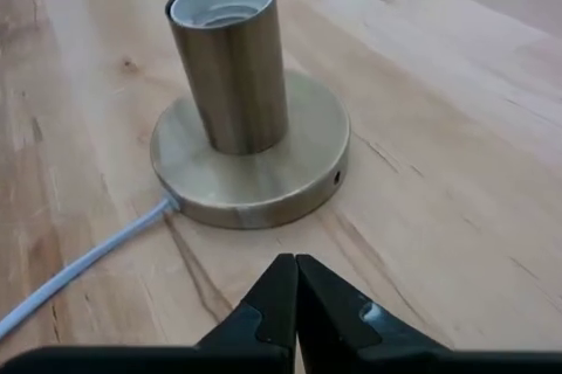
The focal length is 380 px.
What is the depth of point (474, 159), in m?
0.170
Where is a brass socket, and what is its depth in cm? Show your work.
Position in the image: (232, 69)
Endpoints: (187, 74), (282, 65)
Span in pixels = √((282 - 187)² + (74 - 65)²) = 95 px
Real span ≈ 3.7 cm
Distance = focal length · real span / span in pixels = 380 · 3.7 / 95 = 14.8 cm
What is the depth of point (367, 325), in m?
0.064
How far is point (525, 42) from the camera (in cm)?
21.7
